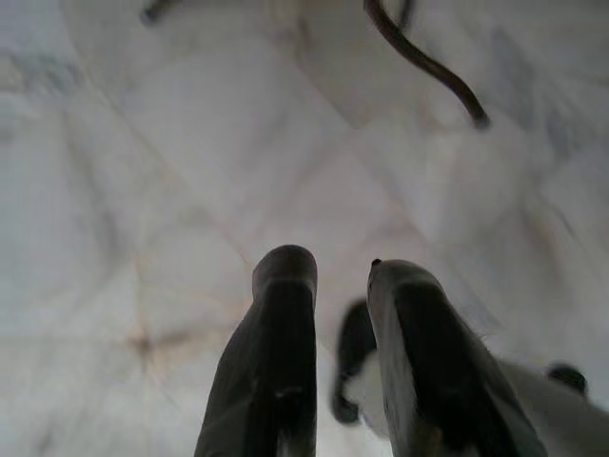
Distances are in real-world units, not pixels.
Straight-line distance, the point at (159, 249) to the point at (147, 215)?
Somewhere around 6.3 centimeters.
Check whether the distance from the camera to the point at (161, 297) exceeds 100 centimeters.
No
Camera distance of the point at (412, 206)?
Roughly 65.7 centimeters from the viewpoint.
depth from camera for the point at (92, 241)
It's roughly 64.6 centimeters from the lens.
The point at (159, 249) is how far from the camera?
Maybe 64.3 centimeters.
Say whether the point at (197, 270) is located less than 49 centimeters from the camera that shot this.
No
